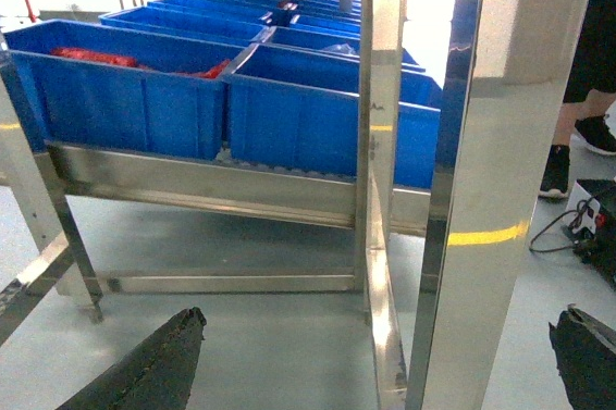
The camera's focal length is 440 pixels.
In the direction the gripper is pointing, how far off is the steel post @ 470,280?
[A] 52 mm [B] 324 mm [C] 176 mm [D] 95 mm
D
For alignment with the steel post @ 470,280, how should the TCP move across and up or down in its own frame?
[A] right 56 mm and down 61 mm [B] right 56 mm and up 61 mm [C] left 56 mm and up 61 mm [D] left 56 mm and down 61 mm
A
